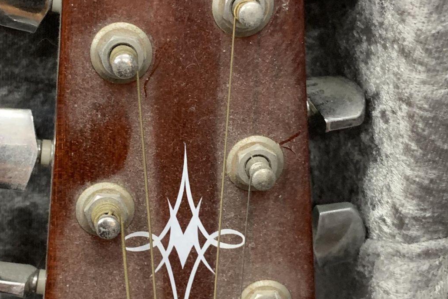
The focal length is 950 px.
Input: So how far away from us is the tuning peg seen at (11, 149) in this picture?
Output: 0.253 meters
